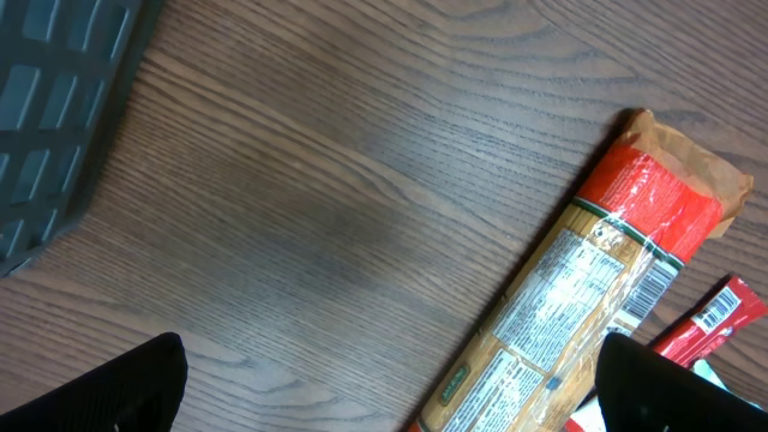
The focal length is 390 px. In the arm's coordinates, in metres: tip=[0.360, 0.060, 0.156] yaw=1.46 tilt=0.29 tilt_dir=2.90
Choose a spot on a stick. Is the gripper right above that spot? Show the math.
Stick: pixel (713, 318)
Where the gripper would land: (374, 227)
Error right in the picture ≈ 0.232 m
Error up in the picture ≈ -0.062 m
Picture right, in the arm's axes = (cos(yaw), sin(yaw)) = (cos(1.46), sin(1.46)) = (0.111, 0.994)
Picture up, in the arm's axes = (-sin(yaw), cos(yaw)) = (-0.994, 0.111)
Move = error right * picture right + error up * picture up = 0.232 * (0.111, 0.994) + (-0.062) * (-0.994, 0.111) = (0.087, 0.224) m
New position = tip + move = (0.360, 0.060) + (0.087, 0.224) = (0.447, 0.284) m
Length of the move = sqrt(0.087^2 + 0.224^2) = 0.240 m
Lined up (within 0.02 m)? 0.240 >= 0.02, so no
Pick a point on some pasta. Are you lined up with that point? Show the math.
Pasta: pixel (576, 288)
Where the gripper would land: (374, 227)
Error right in the picture ≈ 0.120 m
Error up in the picture ≈ -0.031 m
Picture right, in the arm's axes = (cos(yaw), sin(yaw)) = (cos(1.46), sin(1.46)) = (0.111, 0.994)
Picture up, in the arm's axes = (-sin(yaw), cos(yaw)) = (-0.994, 0.111)
Move = error right * picture right + error up * picture up = 0.120 * (0.111, 0.994) + (-0.031) * (-0.994, 0.111) = (0.044, 0.116) m
New position = tip + move = (0.360, 0.060) + (0.044, 0.116) = (0.404, 0.176) m
Length of the move = sqrt(0.044^2 + 0.116^2) = 0.124 m
Lined up (within 0.02 m)? 0.124 >= 0.02, so no
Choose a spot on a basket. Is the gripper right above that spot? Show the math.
Basket: pixel (48, 108)
Where the gripper would land: (374, 227)
Error right in the picture ≈ -0.139 m
Error up in the picture ≈ 0.066 m
Picture right, in the arm's axes = (cos(yaw), sin(yaw)) = (cos(1.46), sin(1.46)) = (0.111, 0.994)
Picture up, in the arm's axes = (-sin(yaw), cos(yaw)) = (-0.994, 0.111)
Move = error right * picture right + error up * picture up = -0.139 * (0.111, 0.994) + 0.066 * (-0.994, 0.111) = (-0.081, -0.131) m
New position = tip + move = (0.360, 0.060) + (-0.081, -0.131) = (0.279, -0.071) m
Length of the move = sqrt((-0.081)^2 + (-0.131)^2) = 0.154 m
Lined up (within 0.02 m)? 0.154 >= 0.02, so no
